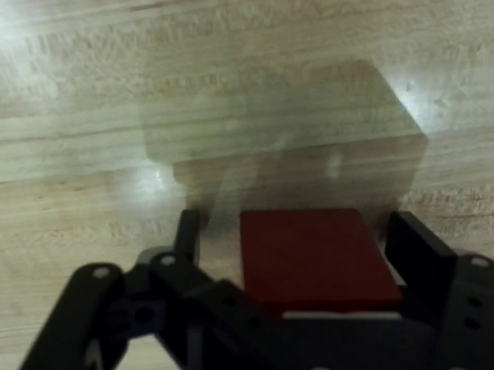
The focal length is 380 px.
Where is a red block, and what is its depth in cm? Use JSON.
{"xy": [315, 251], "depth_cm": 13.5}
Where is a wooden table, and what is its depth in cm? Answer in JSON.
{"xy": [25, 220], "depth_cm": 16.2}
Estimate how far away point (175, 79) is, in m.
0.130
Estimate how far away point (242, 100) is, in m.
0.133
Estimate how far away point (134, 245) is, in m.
0.169
